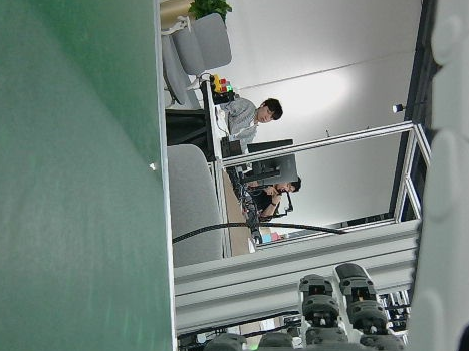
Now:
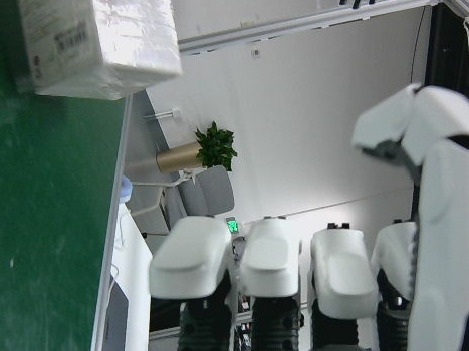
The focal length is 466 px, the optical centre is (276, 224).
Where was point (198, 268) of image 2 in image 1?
out of view
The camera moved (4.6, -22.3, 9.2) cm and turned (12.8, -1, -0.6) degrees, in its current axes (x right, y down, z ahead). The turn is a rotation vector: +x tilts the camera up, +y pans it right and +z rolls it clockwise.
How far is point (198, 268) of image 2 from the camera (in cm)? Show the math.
Match in image 1: out of view, so can't triangulate
Estimated depth ~ 13.8 cm
